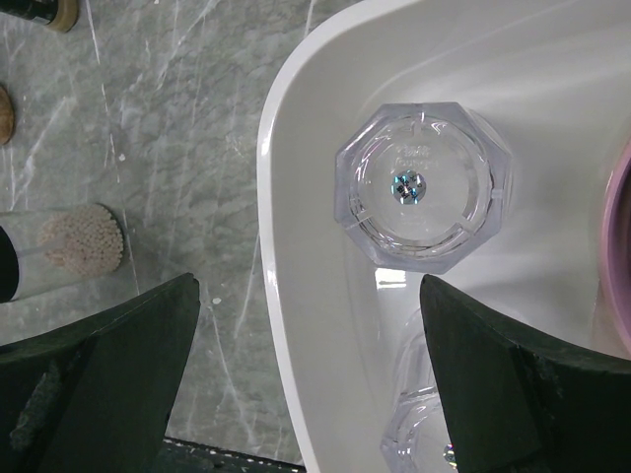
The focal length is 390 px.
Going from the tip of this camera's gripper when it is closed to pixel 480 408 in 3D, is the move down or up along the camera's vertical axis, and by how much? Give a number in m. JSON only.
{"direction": "down", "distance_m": 0.023}

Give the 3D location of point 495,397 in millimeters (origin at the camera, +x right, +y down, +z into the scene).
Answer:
(37, 35, 83)

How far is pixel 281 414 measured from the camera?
0.985 ft

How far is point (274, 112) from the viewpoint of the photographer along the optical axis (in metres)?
0.171

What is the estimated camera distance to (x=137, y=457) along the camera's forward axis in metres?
0.100

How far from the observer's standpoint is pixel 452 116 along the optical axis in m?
0.136

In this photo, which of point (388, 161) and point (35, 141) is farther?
point (35, 141)

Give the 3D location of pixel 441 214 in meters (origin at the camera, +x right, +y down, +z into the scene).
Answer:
(0.044, -0.008, 0.144)

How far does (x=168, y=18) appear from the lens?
27.8cm

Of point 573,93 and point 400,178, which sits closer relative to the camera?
point 400,178

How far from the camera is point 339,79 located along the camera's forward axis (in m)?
0.180

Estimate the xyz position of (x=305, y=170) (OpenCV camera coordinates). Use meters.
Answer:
(-0.009, -0.032, 0.197)

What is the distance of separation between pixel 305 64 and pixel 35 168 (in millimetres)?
332

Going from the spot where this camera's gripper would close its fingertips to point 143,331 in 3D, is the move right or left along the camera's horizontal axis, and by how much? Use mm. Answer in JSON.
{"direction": "left", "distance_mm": 43}

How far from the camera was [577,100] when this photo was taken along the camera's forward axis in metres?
0.191

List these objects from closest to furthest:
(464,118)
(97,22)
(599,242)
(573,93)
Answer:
(464,118) < (599,242) < (573,93) < (97,22)

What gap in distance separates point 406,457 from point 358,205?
110mm

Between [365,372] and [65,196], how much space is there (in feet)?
1.014

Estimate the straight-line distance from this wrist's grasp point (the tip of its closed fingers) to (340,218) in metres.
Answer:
0.029

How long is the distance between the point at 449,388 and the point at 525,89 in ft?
0.530

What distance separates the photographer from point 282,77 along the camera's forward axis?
167mm

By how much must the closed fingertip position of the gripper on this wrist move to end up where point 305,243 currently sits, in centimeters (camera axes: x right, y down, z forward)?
(-0.4, -1.4, 5.5)

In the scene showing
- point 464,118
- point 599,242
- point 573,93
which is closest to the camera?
point 464,118

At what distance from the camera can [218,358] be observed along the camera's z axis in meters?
0.315

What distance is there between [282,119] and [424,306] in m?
0.101

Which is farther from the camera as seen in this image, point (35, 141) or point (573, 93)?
point (35, 141)

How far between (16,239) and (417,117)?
270 millimetres
